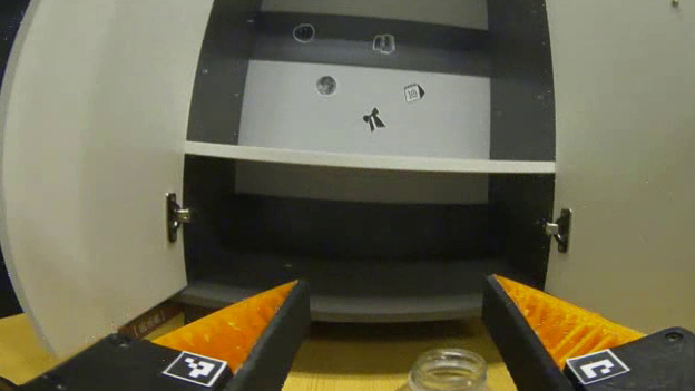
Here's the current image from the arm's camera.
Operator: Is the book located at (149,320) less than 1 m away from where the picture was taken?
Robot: Yes.
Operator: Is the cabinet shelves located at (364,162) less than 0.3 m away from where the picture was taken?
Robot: No.
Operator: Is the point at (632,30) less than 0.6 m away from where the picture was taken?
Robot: Yes.
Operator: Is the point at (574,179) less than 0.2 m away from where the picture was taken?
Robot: No.
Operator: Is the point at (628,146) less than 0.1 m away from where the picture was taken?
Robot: No.
